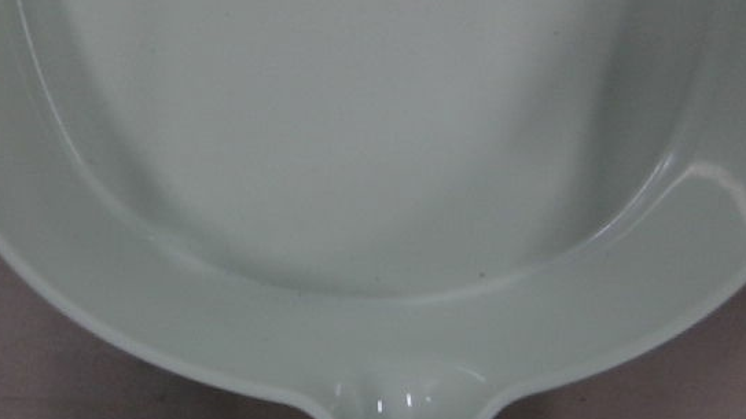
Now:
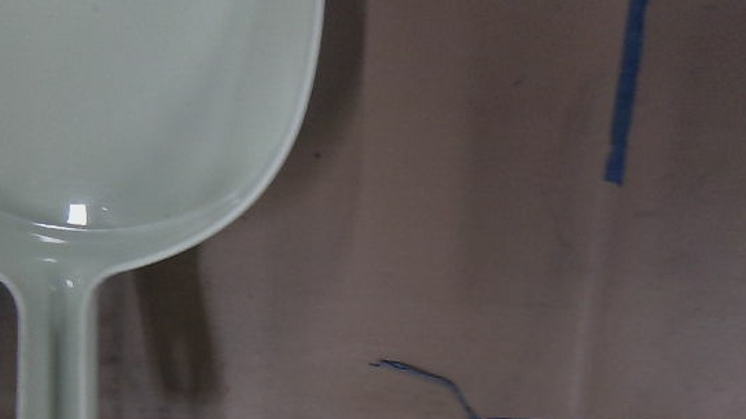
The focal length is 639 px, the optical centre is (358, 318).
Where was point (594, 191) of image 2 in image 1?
out of view
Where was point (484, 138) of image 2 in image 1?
out of view
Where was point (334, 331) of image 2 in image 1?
out of view
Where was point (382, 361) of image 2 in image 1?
out of view
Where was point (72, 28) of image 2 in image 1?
out of view
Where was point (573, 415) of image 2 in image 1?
out of view
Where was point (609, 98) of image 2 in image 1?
out of view
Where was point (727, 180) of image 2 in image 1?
out of view
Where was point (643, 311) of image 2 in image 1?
out of view
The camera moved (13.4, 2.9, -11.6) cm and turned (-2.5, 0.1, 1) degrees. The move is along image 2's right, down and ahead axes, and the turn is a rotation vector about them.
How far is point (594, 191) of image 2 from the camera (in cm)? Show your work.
Same point in image 1: out of view, so can't triangulate
Estimated depth ≈ 33.0 cm
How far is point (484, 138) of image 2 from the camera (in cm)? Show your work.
Same point in image 1: out of view, so can't triangulate
Estimated depth ≈ 32.3 cm
